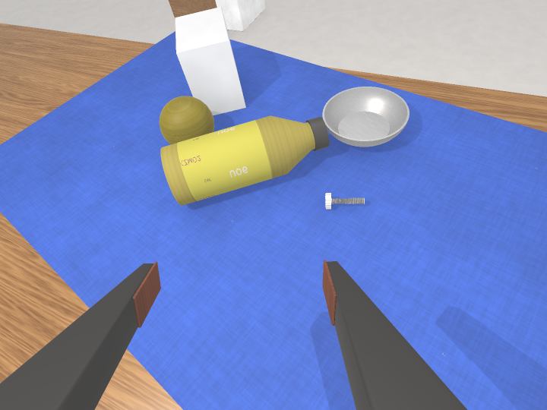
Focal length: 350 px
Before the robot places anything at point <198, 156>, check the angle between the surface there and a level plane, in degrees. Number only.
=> 25
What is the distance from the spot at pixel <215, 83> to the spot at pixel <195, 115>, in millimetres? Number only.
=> 63
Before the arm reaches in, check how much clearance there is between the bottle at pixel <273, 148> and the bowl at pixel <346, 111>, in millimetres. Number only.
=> 6
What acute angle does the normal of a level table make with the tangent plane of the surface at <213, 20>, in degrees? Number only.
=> 90
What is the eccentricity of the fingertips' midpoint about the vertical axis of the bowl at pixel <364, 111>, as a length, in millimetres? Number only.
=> 232
